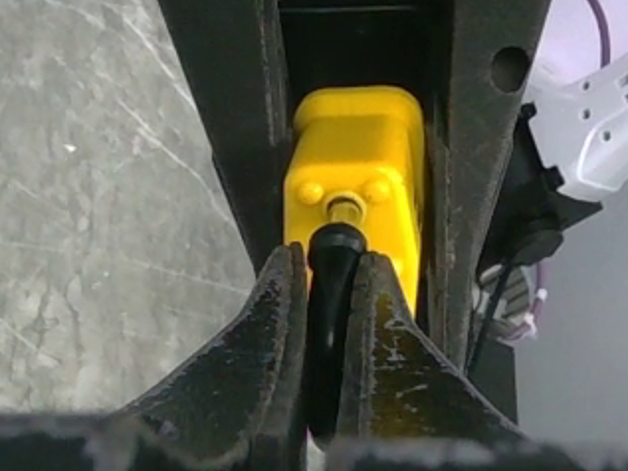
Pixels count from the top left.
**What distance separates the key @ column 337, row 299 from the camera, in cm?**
roughly 11.9 centimetres

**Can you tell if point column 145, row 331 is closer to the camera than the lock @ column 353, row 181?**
no

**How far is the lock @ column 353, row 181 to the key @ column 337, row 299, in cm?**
roughly 4.5 centimetres

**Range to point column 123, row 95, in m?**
roughly 0.544 metres

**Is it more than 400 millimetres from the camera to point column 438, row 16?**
no

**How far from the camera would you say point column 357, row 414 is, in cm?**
roughly 8.1 centimetres

